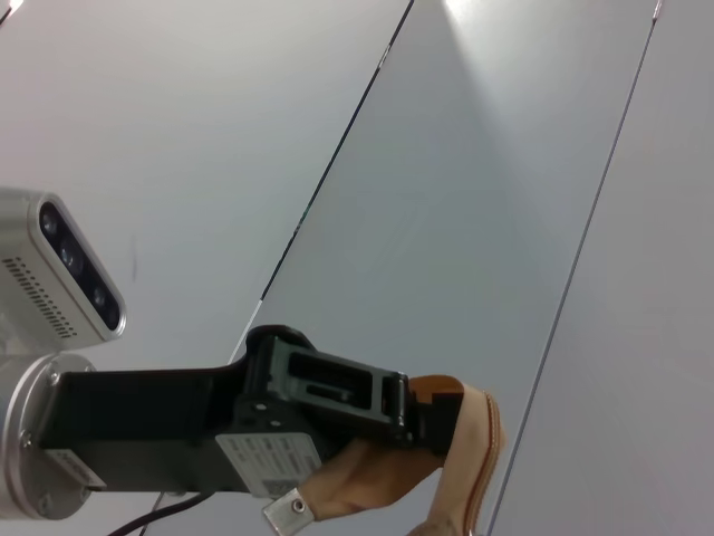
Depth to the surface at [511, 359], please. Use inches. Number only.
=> 24.6
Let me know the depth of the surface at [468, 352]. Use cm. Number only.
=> 65.8
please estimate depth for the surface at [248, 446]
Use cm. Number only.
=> 21.4
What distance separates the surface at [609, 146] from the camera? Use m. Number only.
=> 0.698
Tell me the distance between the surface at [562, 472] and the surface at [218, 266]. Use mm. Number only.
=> 488
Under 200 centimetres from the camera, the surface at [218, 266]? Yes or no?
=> yes
